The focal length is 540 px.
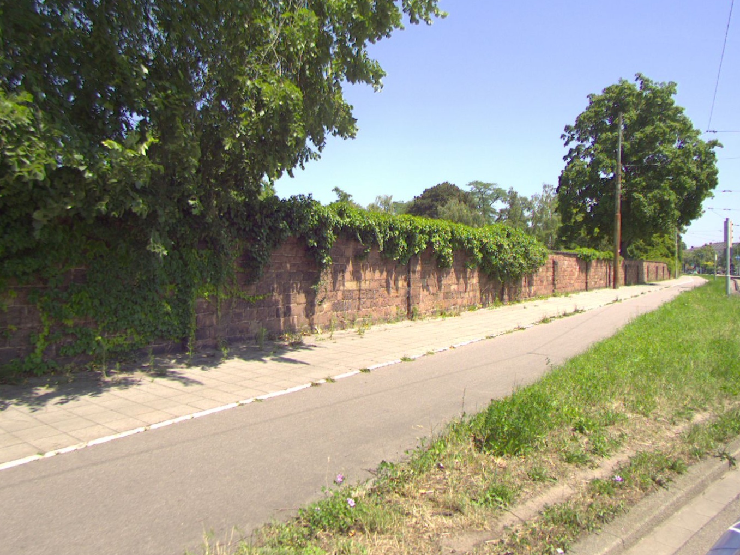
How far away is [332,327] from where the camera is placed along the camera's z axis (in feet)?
33.6

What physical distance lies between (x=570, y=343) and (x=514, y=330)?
177cm

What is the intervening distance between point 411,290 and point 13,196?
9.57m

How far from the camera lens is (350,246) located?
11.3m

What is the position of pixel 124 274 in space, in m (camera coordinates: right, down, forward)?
(-3.18, -0.03, 6.71)

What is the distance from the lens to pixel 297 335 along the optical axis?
31.7 ft

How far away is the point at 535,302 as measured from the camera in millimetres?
20425

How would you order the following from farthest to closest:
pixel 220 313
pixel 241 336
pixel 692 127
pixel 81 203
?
pixel 692 127
pixel 241 336
pixel 220 313
pixel 81 203

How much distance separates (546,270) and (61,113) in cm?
1832

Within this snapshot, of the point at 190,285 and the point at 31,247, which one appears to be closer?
the point at 31,247

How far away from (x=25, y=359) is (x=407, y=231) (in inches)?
345

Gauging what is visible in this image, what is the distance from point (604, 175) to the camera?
169 ft

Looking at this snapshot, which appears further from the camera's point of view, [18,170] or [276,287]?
[276,287]

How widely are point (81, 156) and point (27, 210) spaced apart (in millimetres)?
1250

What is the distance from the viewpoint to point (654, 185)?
4317 cm

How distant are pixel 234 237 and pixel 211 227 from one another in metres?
1.18

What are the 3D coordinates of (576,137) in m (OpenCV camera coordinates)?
(17.76, -11.69, 48.91)

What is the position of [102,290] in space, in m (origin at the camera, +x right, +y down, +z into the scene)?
(-3.36, 0.16, 6.49)

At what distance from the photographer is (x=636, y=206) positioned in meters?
43.4

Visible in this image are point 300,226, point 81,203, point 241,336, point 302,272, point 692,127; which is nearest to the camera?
point 81,203

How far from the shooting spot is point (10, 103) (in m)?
4.10

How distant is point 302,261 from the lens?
9.97 m

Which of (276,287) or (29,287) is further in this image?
(276,287)
